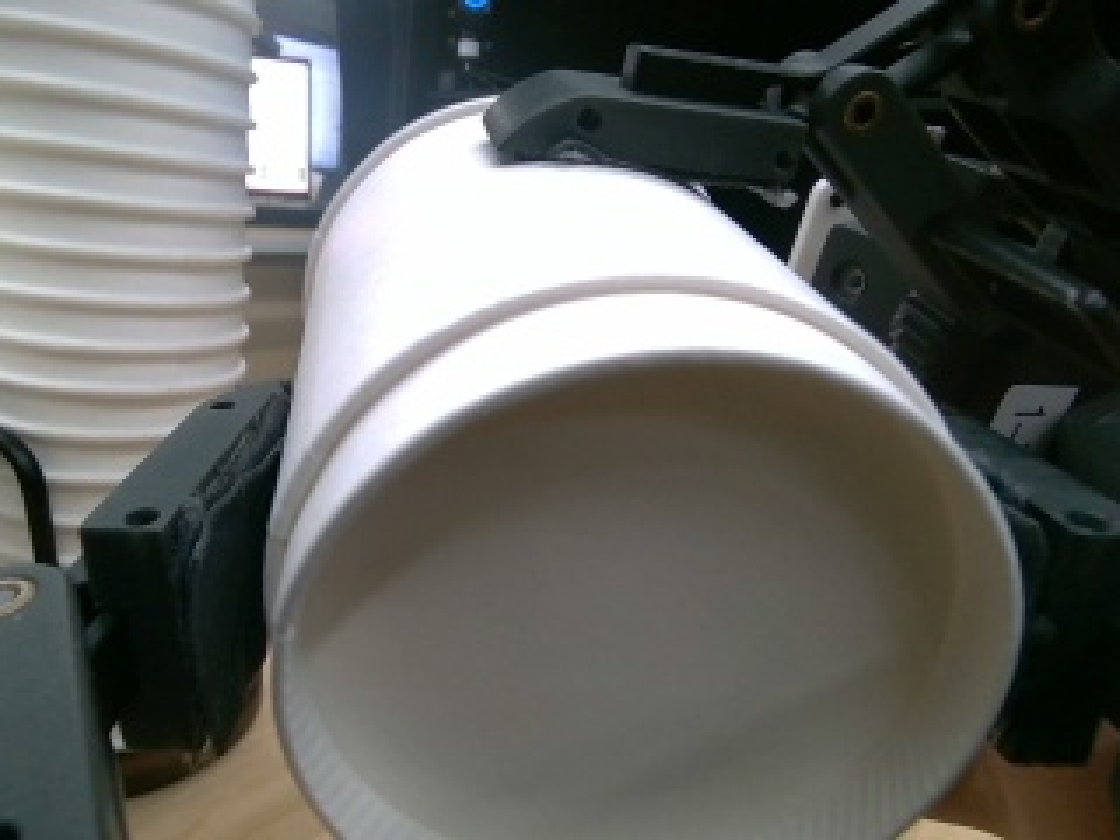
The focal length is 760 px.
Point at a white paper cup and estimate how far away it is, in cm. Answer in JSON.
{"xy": [642, 589], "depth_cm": 6.9}
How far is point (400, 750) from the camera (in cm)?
7.6
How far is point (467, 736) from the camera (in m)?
0.074
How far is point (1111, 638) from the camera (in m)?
0.070
